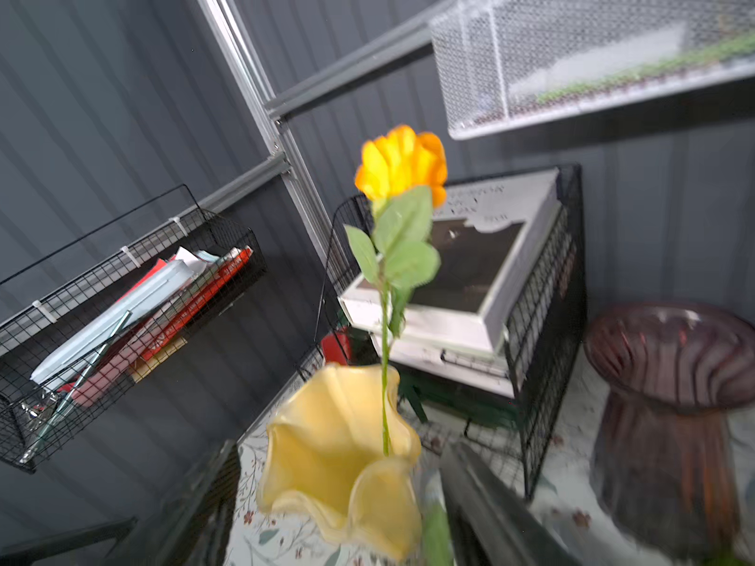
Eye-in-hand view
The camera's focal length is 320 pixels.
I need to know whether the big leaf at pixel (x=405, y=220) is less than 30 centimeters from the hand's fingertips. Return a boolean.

true

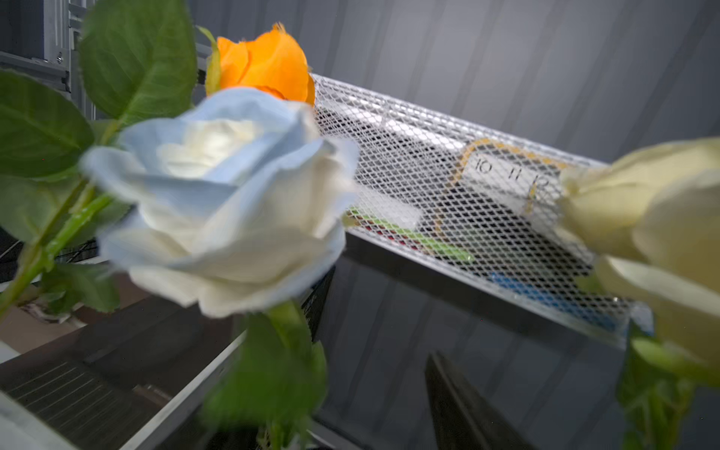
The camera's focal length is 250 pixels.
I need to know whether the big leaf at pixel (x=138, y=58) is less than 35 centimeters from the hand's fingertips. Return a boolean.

true

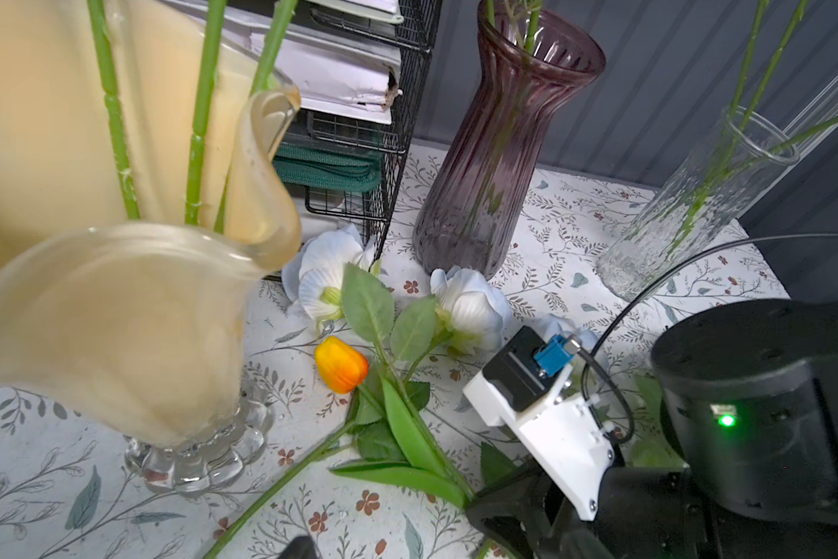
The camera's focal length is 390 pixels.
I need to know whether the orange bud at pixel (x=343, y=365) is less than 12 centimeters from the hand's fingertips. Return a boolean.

false

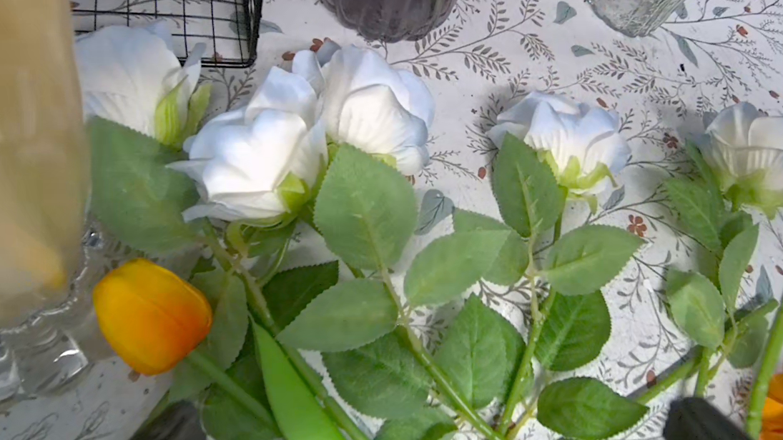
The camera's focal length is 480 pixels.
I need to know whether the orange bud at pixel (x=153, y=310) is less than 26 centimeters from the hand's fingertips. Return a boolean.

true

